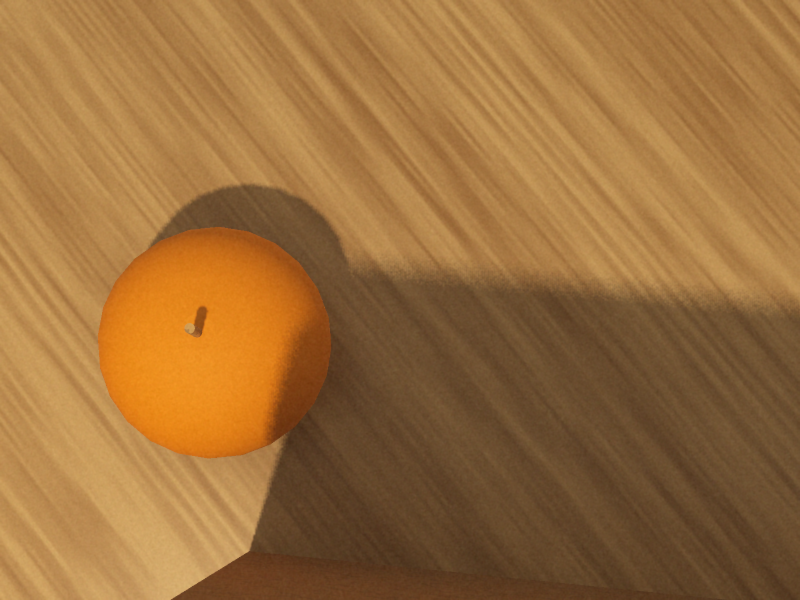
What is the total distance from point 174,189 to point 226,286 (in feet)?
0.229

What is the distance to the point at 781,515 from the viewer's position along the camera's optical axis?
1.134ft

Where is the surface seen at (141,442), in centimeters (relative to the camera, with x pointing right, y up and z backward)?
(-7.4, -4.1, -35.0)

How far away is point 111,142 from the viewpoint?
1.185 feet

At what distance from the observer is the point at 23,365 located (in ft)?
1.159

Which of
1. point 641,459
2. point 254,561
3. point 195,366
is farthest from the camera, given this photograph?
point 641,459

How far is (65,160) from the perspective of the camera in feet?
1.183

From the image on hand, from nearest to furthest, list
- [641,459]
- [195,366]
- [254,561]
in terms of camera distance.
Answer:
[195,366] → [254,561] → [641,459]

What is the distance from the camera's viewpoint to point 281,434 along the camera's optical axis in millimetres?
320

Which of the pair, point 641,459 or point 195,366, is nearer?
point 195,366

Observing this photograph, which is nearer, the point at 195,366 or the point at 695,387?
the point at 195,366

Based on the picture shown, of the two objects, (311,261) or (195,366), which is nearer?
(195,366)

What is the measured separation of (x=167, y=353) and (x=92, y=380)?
0.212 ft

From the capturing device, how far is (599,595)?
0.320m

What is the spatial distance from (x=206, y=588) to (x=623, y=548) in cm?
13.7

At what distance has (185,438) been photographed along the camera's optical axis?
0.307 metres

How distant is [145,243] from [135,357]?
0.065 metres

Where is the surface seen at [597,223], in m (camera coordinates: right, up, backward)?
(0.058, 0.022, -0.356)

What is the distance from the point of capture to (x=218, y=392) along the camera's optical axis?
0.979 ft

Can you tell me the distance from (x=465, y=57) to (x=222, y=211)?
8.5 cm

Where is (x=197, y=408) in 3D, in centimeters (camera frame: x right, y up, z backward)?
(-5.0, -2.7, -29.9)

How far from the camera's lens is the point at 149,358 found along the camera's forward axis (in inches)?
11.75
